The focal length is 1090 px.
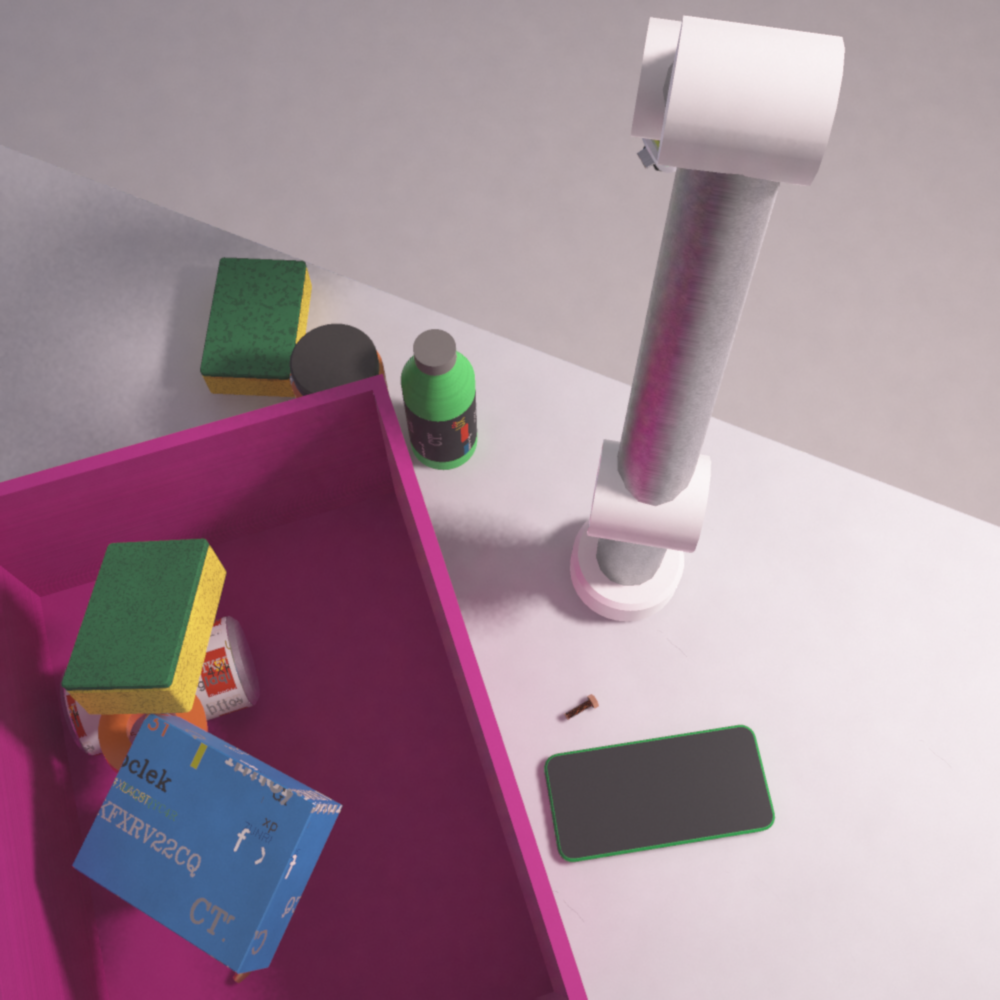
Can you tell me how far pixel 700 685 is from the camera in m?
0.81

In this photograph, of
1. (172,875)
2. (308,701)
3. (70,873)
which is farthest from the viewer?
(308,701)

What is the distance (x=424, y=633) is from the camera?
0.82 m

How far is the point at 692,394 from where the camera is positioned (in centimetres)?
59.9

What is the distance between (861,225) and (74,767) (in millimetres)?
1540

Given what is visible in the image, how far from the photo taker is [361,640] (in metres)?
0.82

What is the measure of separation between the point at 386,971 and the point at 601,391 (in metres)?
0.47

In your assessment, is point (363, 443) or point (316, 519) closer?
point (363, 443)

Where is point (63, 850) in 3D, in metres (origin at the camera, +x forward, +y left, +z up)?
(0.718, 0.288, -0.232)

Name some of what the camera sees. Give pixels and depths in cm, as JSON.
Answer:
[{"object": "box", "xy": [207, 841], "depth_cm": 61.8}, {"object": "phone", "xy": [658, 793], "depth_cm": 76.7}]

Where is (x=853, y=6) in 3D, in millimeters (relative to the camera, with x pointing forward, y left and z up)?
(2026, -659, 919)

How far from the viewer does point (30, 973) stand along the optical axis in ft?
2.00

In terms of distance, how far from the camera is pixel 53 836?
70.8cm

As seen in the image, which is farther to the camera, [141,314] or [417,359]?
[141,314]

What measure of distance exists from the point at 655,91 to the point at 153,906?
1.749 ft

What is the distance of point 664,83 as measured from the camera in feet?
1.93

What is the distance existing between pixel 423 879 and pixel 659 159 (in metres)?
0.51

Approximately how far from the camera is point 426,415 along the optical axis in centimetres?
78.9
